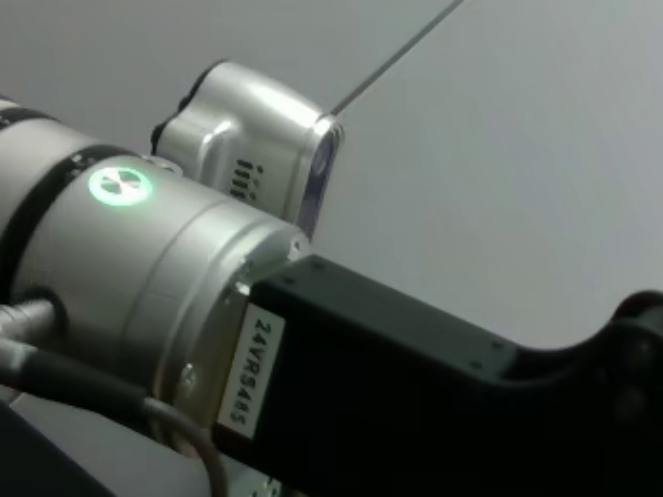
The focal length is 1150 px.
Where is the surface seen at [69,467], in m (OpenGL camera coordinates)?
(-0.150, -0.126, -0.674)

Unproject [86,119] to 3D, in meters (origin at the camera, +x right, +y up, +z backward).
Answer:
(-0.130, 0.069, -0.643)

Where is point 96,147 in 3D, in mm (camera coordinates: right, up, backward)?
(-55, 23, -279)

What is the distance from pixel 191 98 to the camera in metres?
0.36

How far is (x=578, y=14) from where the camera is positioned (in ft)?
2.19

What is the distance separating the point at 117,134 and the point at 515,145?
0.23 metres

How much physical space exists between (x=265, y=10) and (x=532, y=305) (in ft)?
0.79

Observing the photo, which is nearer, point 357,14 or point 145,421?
point 145,421

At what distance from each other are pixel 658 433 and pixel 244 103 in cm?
18.2

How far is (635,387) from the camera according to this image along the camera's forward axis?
21.3 centimetres

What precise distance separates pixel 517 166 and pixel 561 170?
0.03 metres

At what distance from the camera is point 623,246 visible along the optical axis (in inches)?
28.11

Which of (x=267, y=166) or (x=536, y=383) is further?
(x=267, y=166)

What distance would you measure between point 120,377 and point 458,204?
1.509 ft

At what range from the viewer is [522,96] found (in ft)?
2.22

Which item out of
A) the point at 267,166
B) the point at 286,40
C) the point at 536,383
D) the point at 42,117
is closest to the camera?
the point at 536,383

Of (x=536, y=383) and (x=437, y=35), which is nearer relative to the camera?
(x=536, y=383)

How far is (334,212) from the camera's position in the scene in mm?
679

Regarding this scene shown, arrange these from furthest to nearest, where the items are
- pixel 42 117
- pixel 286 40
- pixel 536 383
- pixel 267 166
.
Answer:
1. pixel 286 40
2. pixel 267 166
3. pixel 42 117
4. pixel 536 383

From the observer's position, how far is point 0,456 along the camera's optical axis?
1.988 feet

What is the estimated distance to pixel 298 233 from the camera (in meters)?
0.27

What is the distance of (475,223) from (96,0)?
0.806 ft

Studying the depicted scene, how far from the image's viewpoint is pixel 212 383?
0.25 m
